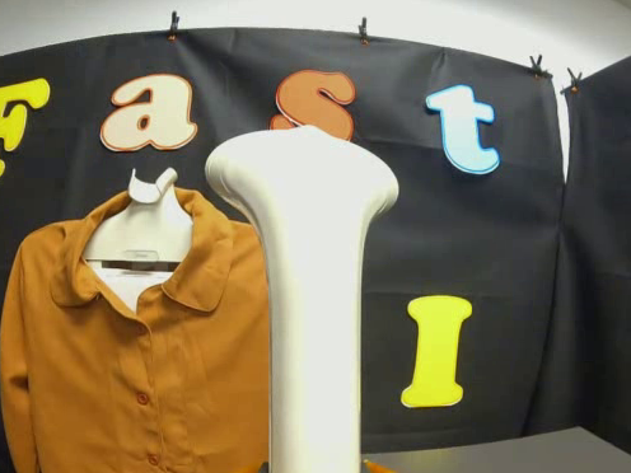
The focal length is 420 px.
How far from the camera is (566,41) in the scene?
114.0 centimetres

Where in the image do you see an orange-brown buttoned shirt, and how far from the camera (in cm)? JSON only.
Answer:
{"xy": [117, 385], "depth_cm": 44.2}

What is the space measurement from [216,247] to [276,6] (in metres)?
0.929

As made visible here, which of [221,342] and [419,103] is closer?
[221,342]

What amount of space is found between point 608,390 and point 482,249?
1.723 ft

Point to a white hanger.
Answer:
(143, 225)

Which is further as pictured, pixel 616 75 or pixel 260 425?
pixel 616 75

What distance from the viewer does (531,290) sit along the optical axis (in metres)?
0.991

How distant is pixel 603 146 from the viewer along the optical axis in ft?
2.970

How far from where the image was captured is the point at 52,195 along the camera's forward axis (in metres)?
0.847

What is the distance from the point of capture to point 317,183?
14.0 centimetres

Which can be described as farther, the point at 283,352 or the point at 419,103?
the point at 419,103

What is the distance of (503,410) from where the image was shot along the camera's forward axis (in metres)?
0.946

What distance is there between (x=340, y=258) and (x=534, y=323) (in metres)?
1.063

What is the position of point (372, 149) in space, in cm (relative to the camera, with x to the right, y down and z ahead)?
(13.2, -23.9, 96.1)

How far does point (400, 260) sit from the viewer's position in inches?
37.36

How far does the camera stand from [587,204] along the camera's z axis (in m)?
0.946

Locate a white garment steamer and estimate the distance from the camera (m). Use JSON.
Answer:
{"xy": [311, 346], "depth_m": 0.119}

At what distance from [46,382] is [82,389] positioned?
5.5 cm

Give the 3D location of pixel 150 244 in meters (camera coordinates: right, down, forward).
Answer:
(-0.206, 0.008, 0.495)
